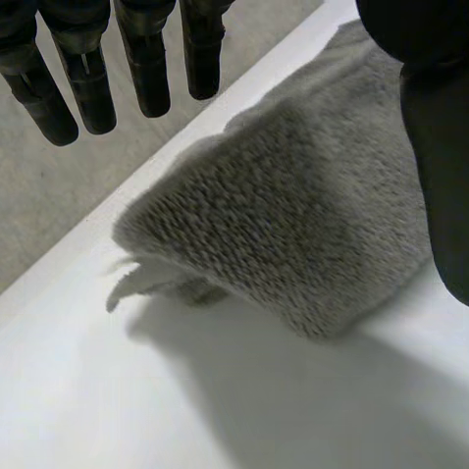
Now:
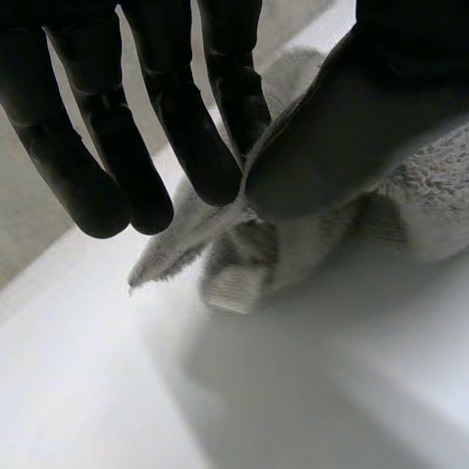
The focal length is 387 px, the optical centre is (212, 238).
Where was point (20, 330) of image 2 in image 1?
out of view
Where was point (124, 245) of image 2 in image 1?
[68, 290]
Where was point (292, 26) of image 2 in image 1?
[248, 54]
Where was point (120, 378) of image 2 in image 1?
[39, 444]
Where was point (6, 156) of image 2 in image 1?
out of view
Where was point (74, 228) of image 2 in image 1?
[32, 267]
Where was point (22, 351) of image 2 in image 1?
out of view
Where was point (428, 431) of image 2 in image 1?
out of view
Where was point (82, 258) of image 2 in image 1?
[32, 302]
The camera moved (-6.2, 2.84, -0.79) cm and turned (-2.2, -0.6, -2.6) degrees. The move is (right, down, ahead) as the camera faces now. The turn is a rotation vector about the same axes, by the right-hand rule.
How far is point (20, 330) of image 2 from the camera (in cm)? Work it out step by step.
In image 1: out of view, so can't triangulate
Estimated depth ≈ 48.3 cm
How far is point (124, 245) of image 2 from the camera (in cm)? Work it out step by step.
In image 1: (68, 290)
Lens distortion: small
With the camera's turn undone = (68, 290) rotated by (2.2, 0.6, 2.6) degrees = (71, 268)
Disparity in x = 71 - 124 = -53 px
Pixels from centre = 71 - 212 = -141 px
Depth = (focal length · move right - pixels from centre · move ahead) / disparity = (387 · (-6.2) - (-141) · (-0.79)) / (-53) = (-2399.4 - 111.39) / (-53) = -2510.79 / (-53) = 47.4 cm
